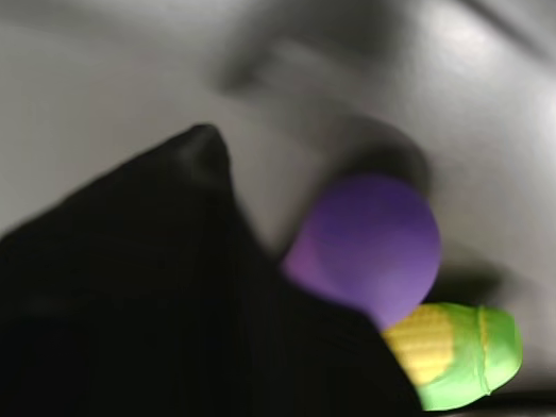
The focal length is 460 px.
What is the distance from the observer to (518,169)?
5.08 inches

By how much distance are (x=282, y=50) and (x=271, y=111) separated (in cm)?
2.1

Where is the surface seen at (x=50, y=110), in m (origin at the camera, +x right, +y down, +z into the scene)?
(-0.085, -0.037, 0.151)

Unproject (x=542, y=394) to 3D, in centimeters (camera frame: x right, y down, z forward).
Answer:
(17.6, 12.3, 24.1)

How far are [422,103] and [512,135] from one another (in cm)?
3.0

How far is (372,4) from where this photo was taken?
4.09 inches

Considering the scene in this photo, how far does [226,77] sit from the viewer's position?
0.420ft

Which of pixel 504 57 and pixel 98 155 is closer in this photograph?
pixel 504 57

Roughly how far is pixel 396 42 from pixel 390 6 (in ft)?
0.034

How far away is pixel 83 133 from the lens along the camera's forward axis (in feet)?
0.512

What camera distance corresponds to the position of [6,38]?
12.9cm

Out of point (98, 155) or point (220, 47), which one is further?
point (98, 155)

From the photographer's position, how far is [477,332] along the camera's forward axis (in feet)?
0.499

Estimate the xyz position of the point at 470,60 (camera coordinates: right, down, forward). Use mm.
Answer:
(51, -40, 108)

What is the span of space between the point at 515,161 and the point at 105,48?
13.2cm

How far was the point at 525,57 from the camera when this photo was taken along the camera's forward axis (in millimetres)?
103

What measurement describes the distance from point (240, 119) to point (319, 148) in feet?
0.084

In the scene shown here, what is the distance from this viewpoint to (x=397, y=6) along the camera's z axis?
103 millimetres

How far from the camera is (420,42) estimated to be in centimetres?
10.8

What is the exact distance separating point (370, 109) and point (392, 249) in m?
0.041
